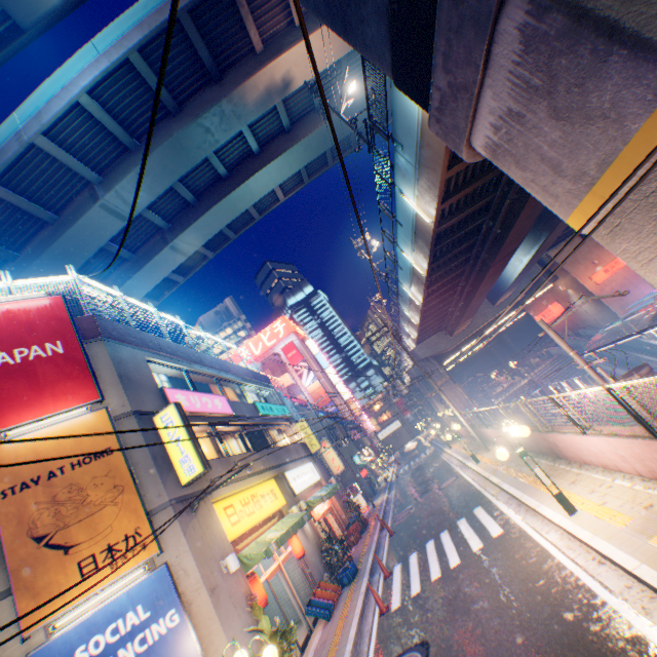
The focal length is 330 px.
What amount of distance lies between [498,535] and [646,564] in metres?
4.96

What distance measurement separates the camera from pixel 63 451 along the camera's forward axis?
875cm

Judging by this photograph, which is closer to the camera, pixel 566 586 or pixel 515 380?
pixel 566 586

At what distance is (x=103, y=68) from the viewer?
622 inches

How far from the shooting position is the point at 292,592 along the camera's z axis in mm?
12062

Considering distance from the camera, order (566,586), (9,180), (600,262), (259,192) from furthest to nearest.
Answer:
(600,262), (259,192), (9,180), (566,586)

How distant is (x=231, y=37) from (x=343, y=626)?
2678 centimetres

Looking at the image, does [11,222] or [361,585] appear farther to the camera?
[11,222]

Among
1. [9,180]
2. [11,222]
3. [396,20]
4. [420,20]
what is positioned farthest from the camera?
[11,222]

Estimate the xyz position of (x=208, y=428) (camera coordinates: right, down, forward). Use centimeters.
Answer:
(-531, 444, 1459)

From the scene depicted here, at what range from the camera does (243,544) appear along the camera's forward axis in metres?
11.3

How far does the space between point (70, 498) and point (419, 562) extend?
10.9 meters

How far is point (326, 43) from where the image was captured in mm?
19156

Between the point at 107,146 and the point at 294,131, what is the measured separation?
12.0 meters

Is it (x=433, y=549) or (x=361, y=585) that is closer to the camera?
(x=433, y=549)

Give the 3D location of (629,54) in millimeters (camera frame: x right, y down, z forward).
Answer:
(3891, -3533, 4242)

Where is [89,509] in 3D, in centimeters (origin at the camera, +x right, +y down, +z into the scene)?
(-600, 455, 826)

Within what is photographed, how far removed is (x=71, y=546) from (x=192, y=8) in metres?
22.4

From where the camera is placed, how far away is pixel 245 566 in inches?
400

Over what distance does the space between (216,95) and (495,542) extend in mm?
23971

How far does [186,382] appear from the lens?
51.8 ft

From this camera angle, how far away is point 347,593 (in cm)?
1259

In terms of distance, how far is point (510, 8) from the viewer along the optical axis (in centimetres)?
506
